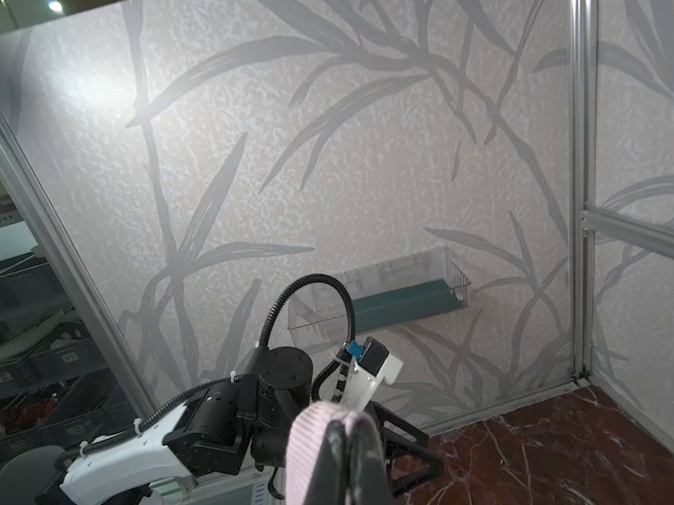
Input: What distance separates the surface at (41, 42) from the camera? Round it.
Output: 21 inches from the camera.
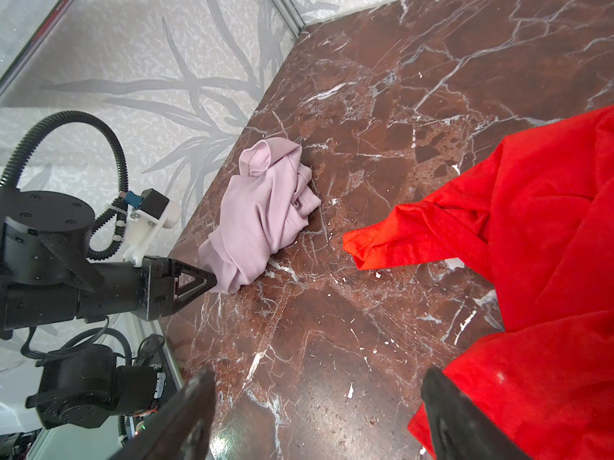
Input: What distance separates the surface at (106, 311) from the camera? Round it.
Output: 12 inches from the camera.
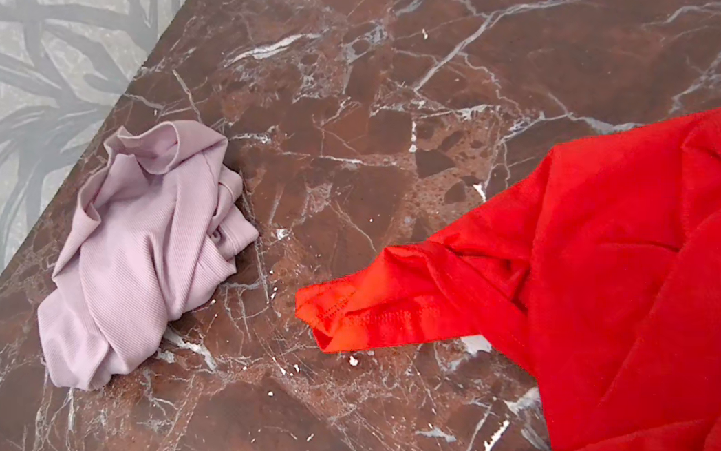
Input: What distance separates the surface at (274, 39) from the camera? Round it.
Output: 20 inches from the camera.
